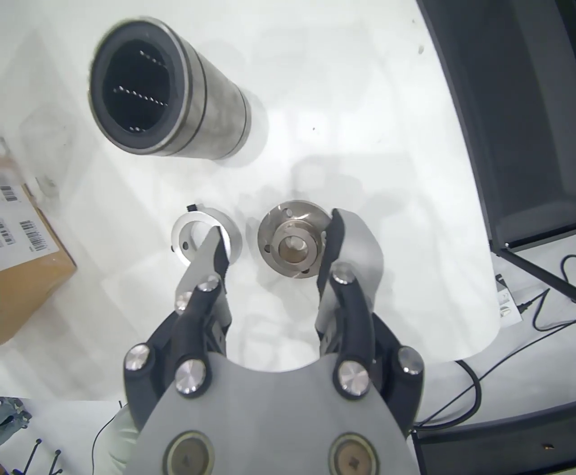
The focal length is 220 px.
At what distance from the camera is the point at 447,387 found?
0.744 m

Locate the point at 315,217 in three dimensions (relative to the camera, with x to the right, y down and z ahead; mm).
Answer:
(22, -6, 128)

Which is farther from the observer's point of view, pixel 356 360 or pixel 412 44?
pixel 412 44

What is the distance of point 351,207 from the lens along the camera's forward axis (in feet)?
0.464

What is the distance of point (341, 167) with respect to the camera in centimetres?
13.6

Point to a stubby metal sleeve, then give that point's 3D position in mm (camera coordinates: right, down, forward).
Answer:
(180, 104), at (-37, -48, 80)

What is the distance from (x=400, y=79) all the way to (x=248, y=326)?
0.210 metres

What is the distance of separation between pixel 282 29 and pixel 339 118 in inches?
2.47

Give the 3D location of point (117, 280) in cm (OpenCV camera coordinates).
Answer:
(-16.1, 5.2, 21.0)

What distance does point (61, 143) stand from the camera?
0.181 m

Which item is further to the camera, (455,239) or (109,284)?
(109,284)

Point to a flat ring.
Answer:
(186, 226)

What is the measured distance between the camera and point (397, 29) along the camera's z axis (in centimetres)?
10.9

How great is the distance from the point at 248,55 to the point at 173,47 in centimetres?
7.3

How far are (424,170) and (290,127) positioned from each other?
8.7 centimetres

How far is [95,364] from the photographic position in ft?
0.858

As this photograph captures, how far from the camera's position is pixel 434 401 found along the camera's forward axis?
76.6cm

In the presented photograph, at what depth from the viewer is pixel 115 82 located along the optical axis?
8.9 cm

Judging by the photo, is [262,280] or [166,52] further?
[262,280]

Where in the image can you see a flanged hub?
[292,245]
